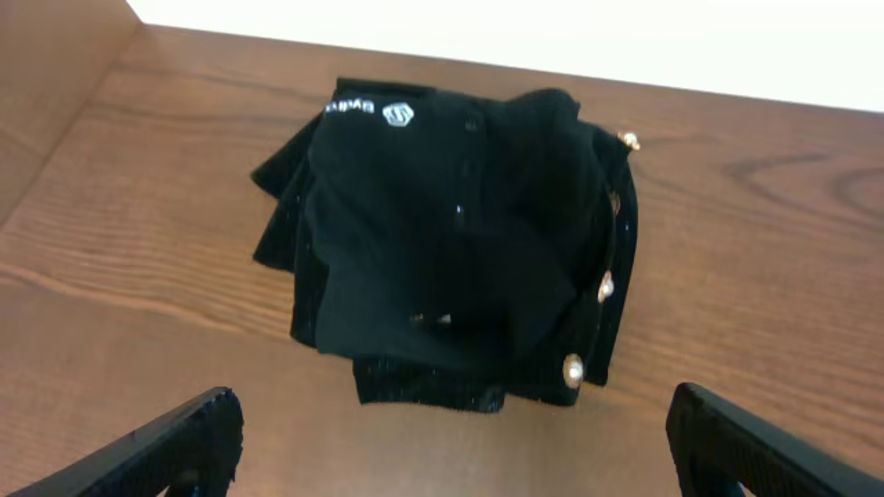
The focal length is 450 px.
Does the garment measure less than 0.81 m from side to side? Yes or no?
yes
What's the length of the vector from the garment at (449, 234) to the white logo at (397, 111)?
0.109 m
